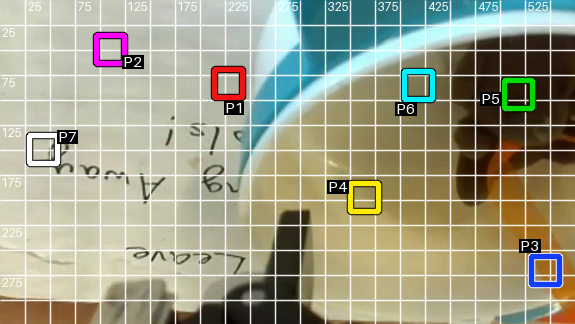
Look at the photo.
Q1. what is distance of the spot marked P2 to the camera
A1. about 20.5 centimetres

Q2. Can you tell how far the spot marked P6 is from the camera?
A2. about 19.3 centimetres

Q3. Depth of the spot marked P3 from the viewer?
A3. about 19.2 centimetres

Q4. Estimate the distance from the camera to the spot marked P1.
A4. about 21.3 centimetres

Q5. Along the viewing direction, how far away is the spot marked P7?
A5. about 23.9 centimetres

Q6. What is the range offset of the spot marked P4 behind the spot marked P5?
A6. about 5.0 centimetres

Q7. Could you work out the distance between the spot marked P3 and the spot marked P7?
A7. about 17.8 centimetres

